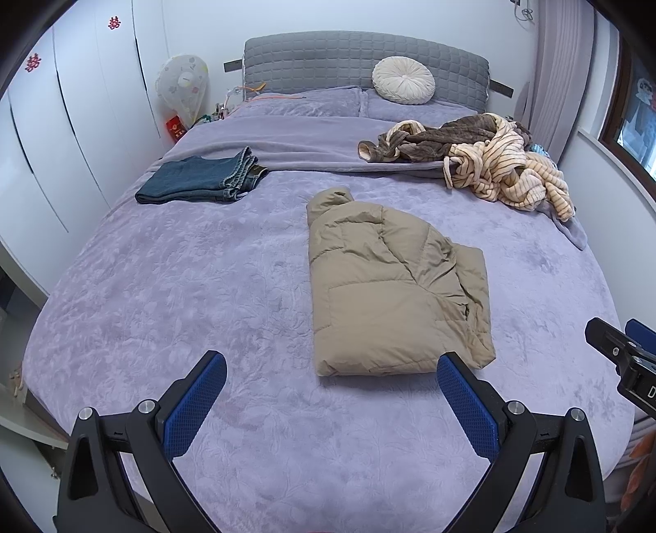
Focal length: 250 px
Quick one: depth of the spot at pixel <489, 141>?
roughly 587 millimeters
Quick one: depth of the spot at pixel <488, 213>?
roughly 632 millimeters
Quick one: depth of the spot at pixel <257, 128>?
roughly 928 millimeters
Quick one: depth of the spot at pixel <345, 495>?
roughly 258 millimeters
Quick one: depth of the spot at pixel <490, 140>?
roughly 593 millimeters
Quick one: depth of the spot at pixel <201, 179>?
roughly 670 millimeters
